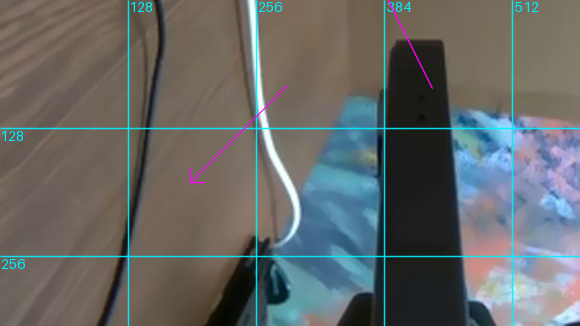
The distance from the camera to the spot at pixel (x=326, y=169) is 1136 mm.
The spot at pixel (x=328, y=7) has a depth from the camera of 871 mm.
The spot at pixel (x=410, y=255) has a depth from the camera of 82 mm.
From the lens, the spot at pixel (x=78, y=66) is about 409 mm away.
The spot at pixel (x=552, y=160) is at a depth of 1029 mm.
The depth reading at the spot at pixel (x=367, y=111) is 1075 mm.
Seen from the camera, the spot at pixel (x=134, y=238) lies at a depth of 498 mm.
